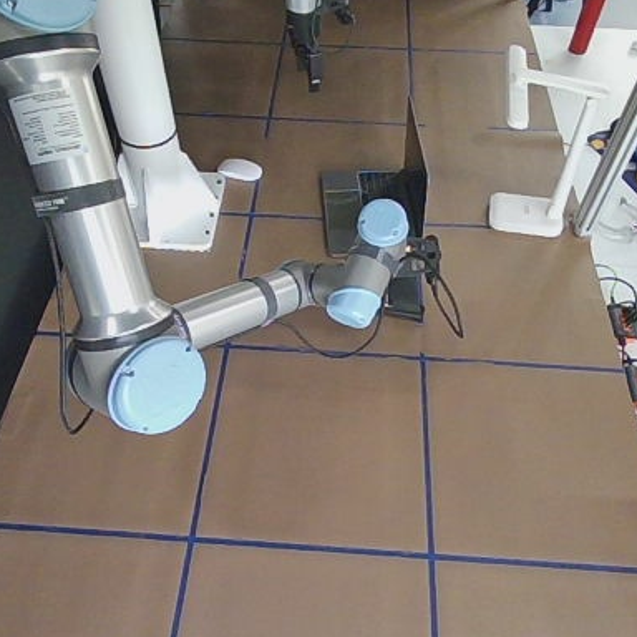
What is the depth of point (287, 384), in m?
1.197
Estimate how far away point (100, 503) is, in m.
1.060
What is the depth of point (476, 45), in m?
1.954
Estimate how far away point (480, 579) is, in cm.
98.5
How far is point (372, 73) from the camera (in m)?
1.858
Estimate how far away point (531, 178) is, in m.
1.567
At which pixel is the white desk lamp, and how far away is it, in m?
(511, 214), 1.451 m
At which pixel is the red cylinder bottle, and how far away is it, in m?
(593, 5), 2.009 m
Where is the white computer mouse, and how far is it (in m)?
(244, 170), 1.547 m
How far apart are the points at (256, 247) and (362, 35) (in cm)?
101.4
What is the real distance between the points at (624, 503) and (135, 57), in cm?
118.3
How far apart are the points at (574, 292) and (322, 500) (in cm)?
73.9
